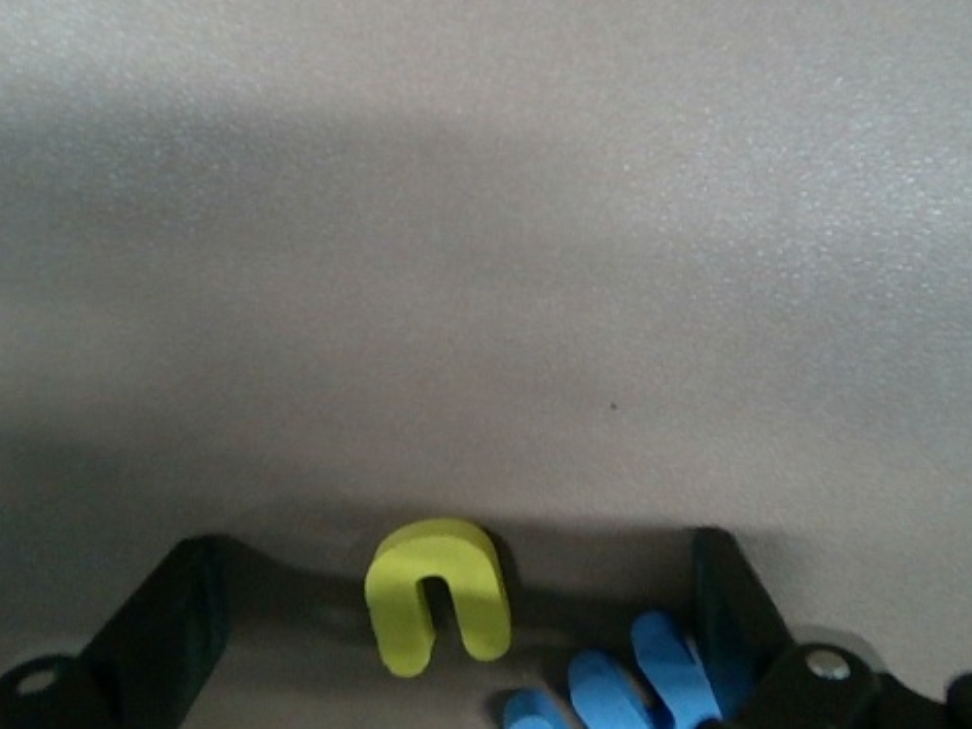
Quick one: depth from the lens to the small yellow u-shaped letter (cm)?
~13.7 cm

